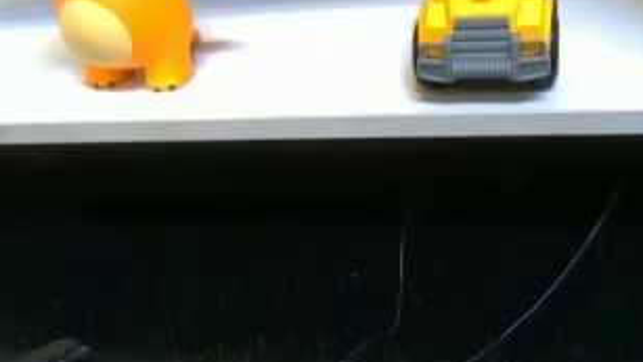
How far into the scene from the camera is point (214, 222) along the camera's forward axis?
16.36 inches

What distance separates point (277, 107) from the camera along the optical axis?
327 millimetres

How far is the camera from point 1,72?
428 millimetres

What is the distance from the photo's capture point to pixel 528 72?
0.28m

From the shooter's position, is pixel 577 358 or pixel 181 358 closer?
pixel 577 358

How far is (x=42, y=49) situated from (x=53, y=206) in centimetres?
10.1

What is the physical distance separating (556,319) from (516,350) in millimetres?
28

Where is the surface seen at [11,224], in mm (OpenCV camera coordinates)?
(-196, 28, 452)

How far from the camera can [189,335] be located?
1.114 ft

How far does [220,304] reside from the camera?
13.97 inches

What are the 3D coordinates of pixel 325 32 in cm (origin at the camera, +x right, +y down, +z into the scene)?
(0.4, -8.7, 40.0)

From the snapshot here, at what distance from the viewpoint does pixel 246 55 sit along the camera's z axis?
1.271ft

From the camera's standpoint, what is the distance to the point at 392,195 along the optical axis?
40.8 cm

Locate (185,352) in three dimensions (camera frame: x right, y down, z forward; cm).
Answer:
(-6.4, 8.2, 33.0)

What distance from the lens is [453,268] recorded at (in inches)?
13.63

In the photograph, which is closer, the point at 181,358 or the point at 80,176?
the point at 181,358

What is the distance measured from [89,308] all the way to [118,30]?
146mm

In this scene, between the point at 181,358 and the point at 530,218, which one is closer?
the point at 181,358

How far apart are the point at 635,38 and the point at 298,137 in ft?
0.58

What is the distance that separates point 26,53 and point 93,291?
170mm

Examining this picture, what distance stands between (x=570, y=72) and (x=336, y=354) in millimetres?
172

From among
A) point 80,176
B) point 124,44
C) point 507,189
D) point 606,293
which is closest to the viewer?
point 606,293

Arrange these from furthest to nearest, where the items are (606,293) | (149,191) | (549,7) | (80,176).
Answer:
(80,176), (149,191), (606,293), (549,7)
